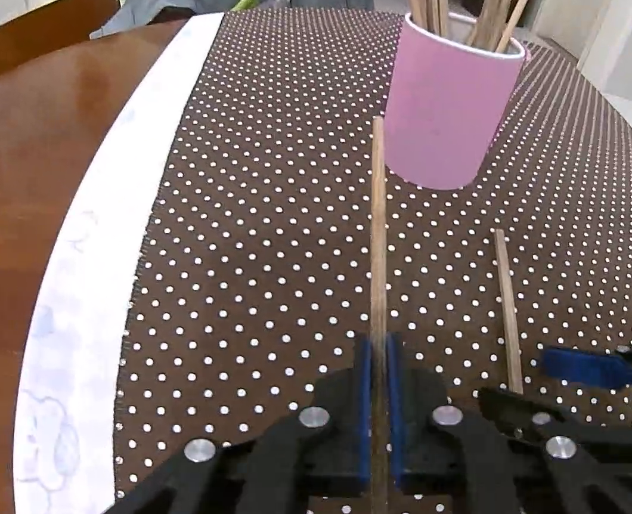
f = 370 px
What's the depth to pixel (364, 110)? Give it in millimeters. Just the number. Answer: 290
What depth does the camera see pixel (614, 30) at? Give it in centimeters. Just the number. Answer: 167.4
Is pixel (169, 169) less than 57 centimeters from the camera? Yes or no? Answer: Yes
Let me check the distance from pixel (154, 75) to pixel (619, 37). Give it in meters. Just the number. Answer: 3.083
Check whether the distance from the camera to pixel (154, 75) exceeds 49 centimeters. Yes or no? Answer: No
